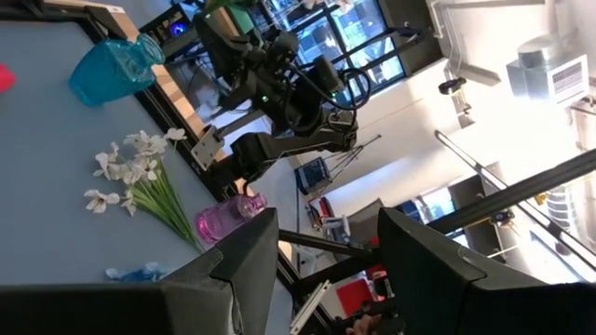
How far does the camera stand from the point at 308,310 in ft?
2.356

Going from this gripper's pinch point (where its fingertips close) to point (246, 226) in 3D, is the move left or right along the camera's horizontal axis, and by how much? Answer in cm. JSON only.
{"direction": "left", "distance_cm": 2.6}

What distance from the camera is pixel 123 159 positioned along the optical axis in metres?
0.434

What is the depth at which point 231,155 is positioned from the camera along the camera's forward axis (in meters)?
0.649

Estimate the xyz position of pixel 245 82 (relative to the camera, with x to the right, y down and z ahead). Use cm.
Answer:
(-7.0, -11.1, 37.8)

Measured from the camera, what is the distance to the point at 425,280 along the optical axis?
74 mm

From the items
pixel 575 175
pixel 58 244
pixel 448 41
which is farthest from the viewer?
pixel 448 41

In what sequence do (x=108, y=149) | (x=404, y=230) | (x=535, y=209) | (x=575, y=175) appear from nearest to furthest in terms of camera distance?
(x=404, y=230)
(x=108, y=149)
(x=575, y=175)
(x=535, y=209)

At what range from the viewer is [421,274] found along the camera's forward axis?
0.249 ft

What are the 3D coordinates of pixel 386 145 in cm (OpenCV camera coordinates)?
(140.2, -41.3, 498.6)

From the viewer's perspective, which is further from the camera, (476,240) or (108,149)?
(476,240)

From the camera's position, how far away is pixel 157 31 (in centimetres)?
222.7

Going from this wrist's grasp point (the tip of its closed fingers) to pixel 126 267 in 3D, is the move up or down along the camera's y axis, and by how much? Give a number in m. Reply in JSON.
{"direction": "down", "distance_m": 0.101}

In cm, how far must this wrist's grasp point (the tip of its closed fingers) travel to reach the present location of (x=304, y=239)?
62.0

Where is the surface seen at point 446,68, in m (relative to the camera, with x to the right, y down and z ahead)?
(2.301, -1.620, 4.744)

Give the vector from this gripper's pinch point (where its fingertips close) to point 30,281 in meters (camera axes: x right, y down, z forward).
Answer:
(-0.259, 0.083, 0.165)

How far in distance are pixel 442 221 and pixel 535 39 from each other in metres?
3.050

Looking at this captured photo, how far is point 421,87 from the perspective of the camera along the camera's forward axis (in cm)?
486.3

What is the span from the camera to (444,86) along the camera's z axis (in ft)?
15.330

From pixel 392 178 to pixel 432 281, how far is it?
509.5 centimetres

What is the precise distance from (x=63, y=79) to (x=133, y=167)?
0.156 metres

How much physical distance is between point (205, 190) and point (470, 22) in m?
4.450

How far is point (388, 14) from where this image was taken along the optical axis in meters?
4.442

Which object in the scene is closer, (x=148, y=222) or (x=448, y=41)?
(x=148, y=222)

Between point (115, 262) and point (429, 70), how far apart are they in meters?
5.319

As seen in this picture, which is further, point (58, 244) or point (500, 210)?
point (500, 210)

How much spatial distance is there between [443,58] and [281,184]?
129.37 inches
